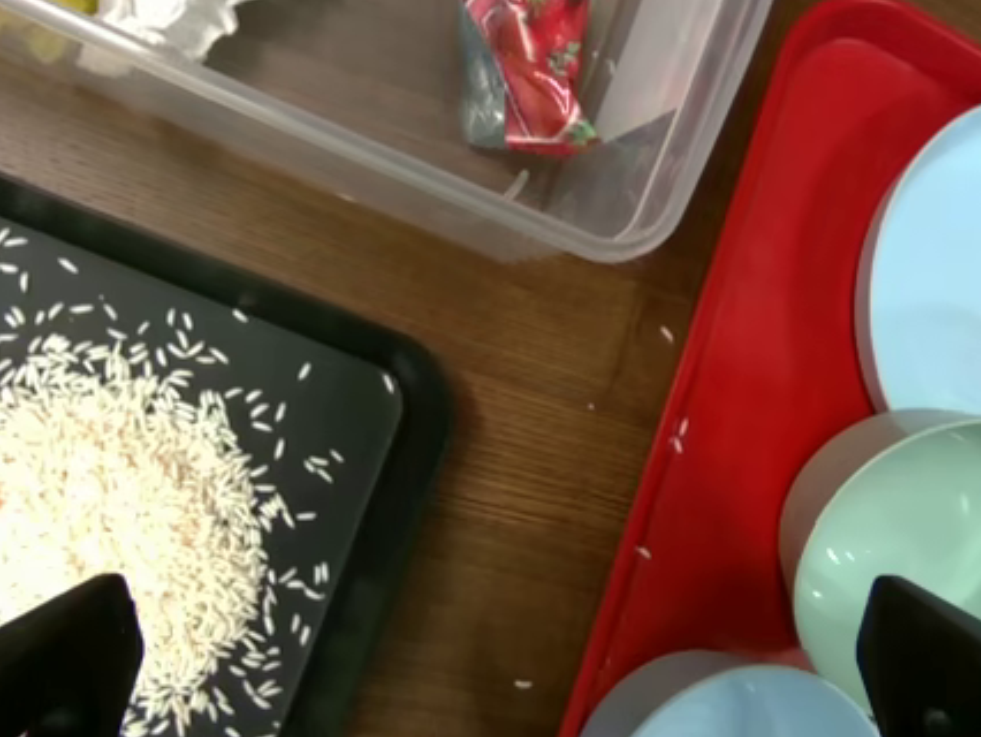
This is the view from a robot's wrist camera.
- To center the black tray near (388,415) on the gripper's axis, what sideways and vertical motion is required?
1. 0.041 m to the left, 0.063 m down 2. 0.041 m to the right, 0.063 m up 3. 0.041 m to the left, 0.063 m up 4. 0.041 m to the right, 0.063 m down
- 1
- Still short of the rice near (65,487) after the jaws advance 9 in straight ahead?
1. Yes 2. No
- 2
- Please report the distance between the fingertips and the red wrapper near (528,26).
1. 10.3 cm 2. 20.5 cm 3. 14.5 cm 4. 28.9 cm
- 2
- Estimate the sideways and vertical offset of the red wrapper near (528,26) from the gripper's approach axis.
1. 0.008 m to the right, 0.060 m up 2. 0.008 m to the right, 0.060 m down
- 1
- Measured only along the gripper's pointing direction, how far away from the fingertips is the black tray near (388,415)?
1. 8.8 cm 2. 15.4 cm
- 2
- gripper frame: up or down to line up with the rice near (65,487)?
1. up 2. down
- 2
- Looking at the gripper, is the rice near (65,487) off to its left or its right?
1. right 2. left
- 2
